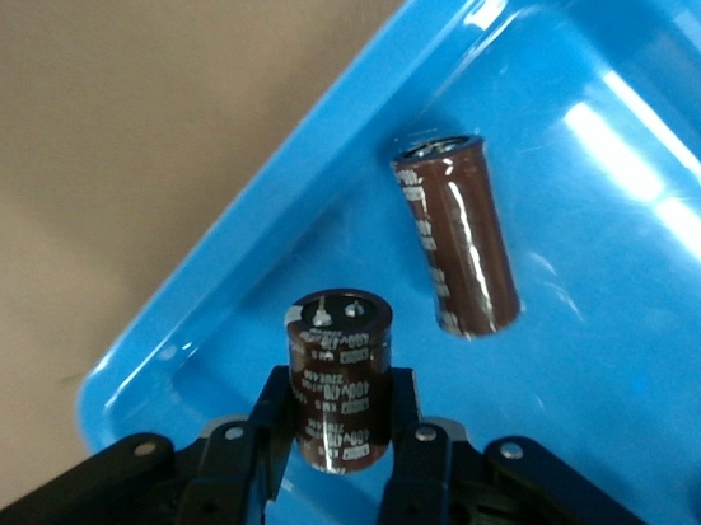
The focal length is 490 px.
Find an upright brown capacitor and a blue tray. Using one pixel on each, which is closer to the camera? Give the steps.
Upright brown capacitor: pixel (339, 380), depth ≈ 12.7 cm
Blue tray: pixel (216, 298), depth ≈ 16.6 cm
Compare the depths: 12.7 < 16.6
Answer: upright brown capacitor
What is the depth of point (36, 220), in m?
0.197
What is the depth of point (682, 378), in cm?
18.6
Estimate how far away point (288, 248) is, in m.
0.181
